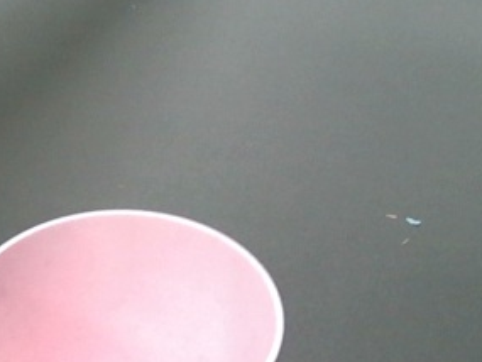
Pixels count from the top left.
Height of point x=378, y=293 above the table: 0 mm
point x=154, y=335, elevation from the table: 46 mm
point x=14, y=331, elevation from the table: 63 mm
